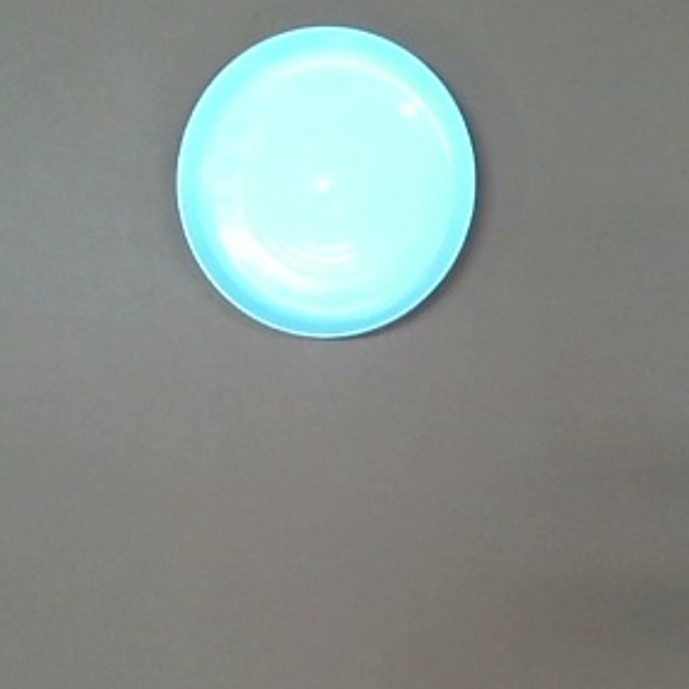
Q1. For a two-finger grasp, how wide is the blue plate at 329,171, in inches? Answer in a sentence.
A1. The blue plate at 329,171 is approximately 7.3 inches in width.

